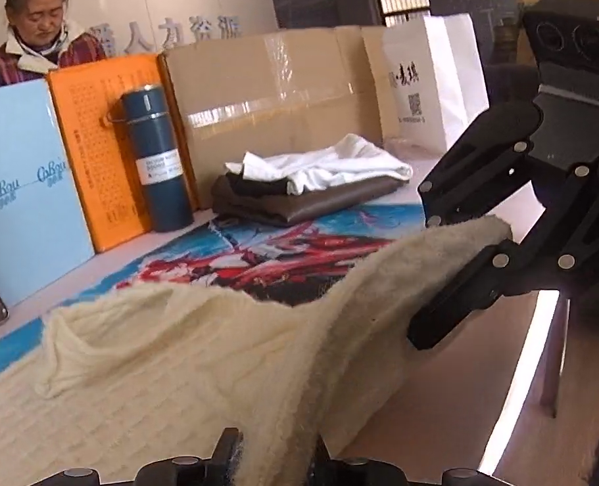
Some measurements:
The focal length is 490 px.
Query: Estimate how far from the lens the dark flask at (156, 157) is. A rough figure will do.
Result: 27 inches
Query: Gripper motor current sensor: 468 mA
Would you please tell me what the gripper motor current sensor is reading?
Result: The gripper motor current sensor is reading 468 mA.
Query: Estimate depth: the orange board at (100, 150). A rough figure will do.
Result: 27 inches
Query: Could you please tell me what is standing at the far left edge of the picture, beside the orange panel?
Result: It is a light blue box or panel with darker blue lettering on it.
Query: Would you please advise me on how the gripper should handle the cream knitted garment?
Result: Please grip it gently and lift it slowly so that the knit does not snag or stretch.
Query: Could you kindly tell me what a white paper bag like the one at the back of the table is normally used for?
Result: It is normally used for carrying shopping or gifts.
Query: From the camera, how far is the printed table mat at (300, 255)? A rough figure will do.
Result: 19 inches
